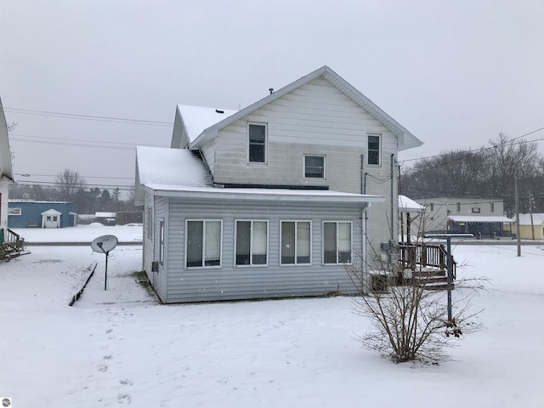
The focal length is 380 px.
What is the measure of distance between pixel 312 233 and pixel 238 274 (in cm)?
255

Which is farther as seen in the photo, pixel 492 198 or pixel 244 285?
pixel 492 198

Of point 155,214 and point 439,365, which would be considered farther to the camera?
point 155,214

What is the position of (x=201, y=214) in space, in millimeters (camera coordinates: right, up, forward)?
(-1920, -291, 10523)

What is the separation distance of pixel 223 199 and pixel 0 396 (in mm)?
6932

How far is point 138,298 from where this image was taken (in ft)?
35.7

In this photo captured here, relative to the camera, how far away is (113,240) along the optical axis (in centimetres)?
1270

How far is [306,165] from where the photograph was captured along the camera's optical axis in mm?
13930

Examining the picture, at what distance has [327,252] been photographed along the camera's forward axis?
11805mm

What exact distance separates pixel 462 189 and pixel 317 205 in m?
61.0

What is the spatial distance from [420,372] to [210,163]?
9.93m

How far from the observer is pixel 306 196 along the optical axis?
1108cm

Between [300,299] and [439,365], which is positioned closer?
[439,365]

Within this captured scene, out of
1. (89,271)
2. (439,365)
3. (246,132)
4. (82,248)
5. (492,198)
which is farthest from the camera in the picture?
(492,198)

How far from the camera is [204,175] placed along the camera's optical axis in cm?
1337

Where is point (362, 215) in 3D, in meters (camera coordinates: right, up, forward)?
(2.83, -0.36, 12.00)

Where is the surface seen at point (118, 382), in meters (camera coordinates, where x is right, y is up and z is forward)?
(-1.96, -2.28, 4.92)

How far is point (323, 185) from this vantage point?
13992 millimetres

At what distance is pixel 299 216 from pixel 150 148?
7.39 m

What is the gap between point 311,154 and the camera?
13883mm

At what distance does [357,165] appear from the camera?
14516 millimetres

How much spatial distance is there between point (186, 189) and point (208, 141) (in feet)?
12.1

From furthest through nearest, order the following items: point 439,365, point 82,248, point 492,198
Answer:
point 492,198 > point 82,248 > point 439,365
